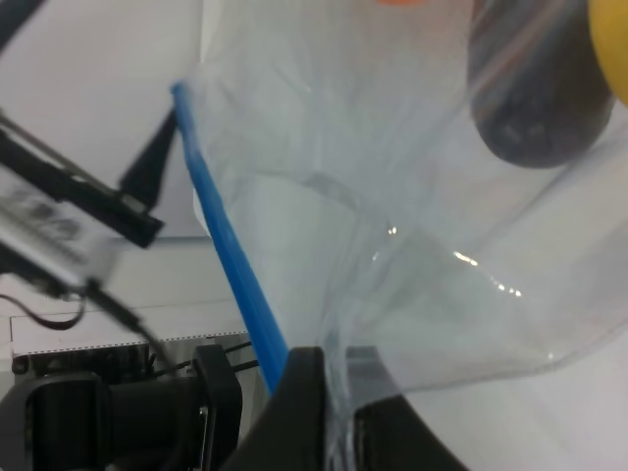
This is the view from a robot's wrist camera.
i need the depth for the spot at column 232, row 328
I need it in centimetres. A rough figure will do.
168 centimetres
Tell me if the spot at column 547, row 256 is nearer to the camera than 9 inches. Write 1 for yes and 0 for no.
0
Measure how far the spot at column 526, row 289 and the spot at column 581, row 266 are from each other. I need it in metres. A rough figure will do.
0.03 metres
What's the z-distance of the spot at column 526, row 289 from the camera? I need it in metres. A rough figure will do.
0.29 metres
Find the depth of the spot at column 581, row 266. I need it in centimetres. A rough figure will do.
27 centimetres
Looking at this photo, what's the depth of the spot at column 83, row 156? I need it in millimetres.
852 millimetres
